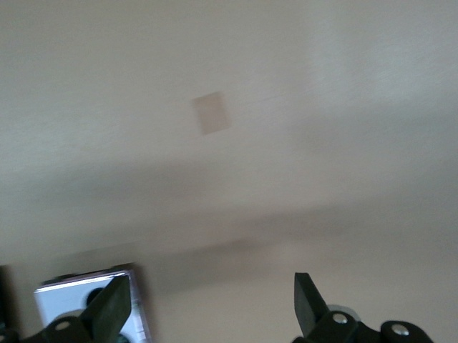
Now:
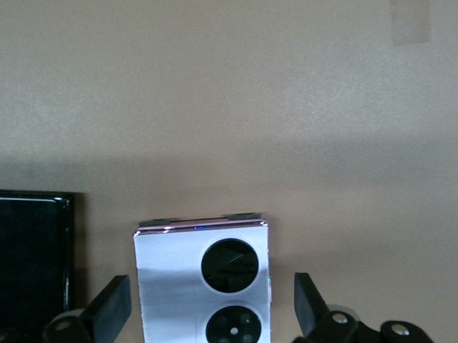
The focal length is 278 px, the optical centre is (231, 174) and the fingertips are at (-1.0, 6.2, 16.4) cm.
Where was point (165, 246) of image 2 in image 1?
[60, 297]
